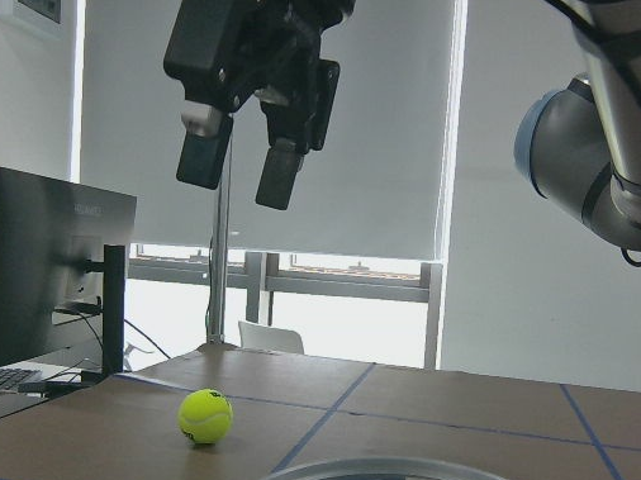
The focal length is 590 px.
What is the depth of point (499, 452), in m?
0.796
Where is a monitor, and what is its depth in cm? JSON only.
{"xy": [58, 234], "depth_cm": 105.9}
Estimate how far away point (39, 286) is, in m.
1.016
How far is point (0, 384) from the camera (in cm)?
122.5
